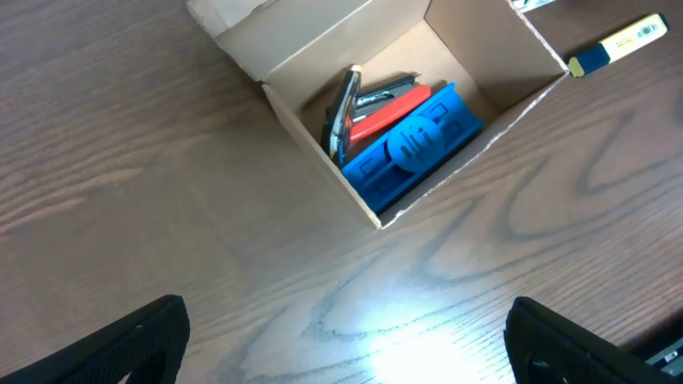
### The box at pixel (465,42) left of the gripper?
no

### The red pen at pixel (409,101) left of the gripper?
no

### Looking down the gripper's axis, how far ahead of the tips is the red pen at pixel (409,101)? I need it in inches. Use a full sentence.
The forward distance from the fingertips along the approach axis to the red pen at pixel (409,101) is 10.5 inches.

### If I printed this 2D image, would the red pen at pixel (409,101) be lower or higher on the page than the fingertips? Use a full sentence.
The red pen at pixel (409,101) is higher in the 2D image.

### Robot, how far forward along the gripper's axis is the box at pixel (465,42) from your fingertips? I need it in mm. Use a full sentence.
In the gripper's forward direction, the gap from the tips to the box at pixel (465,42) measures 293 millimeters.

